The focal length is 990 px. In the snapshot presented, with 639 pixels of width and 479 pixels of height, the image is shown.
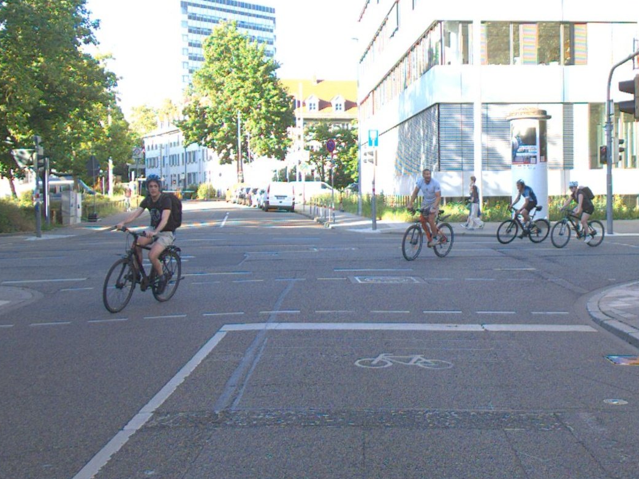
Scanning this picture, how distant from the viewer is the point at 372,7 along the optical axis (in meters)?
78.0

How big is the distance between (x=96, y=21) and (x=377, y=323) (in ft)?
120

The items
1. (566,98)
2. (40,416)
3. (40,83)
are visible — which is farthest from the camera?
(566,98)

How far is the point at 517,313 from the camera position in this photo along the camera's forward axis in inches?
492

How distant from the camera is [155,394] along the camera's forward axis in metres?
7.90

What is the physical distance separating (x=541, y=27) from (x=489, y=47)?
13.9 ft

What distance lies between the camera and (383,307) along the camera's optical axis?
13.0 metres

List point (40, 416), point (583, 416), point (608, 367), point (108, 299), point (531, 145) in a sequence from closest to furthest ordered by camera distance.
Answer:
point (583, 416), point (40, 416), point (608, 367), point (108, 299), point (531, 145)

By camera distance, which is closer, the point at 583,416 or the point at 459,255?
the point at 583,416

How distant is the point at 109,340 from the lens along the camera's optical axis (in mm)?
10988

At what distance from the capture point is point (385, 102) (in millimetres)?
71384

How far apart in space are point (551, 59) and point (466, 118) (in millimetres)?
7762

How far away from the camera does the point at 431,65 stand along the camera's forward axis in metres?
48.7

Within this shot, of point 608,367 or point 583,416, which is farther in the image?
point 608,367

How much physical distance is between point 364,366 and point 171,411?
2215 millimetres

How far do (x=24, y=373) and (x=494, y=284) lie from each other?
8.53 metres

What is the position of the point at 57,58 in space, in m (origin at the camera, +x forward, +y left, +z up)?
(38.07, 9.81, 6.52)

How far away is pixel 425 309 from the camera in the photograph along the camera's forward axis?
502 inches

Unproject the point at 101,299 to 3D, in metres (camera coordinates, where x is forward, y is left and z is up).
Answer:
(15.30, 3.25, -0.85)

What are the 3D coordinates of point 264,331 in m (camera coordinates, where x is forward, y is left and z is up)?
(10.96, 0.58, -0.95)

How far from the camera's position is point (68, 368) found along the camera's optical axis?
30.5ft

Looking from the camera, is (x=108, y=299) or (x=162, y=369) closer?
(x=162, y=369)

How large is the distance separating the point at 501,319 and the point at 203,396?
530 centimetres
